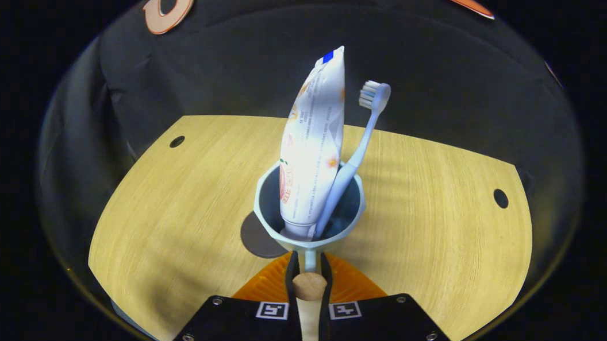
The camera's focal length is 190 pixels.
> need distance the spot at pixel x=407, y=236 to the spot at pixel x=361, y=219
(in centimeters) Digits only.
6.4
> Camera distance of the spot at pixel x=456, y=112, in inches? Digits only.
8.8
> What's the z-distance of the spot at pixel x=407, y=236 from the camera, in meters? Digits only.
0.179
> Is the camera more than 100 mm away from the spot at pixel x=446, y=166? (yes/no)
yes
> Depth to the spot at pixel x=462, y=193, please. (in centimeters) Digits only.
20.0
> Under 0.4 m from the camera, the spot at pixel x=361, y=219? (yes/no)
yes
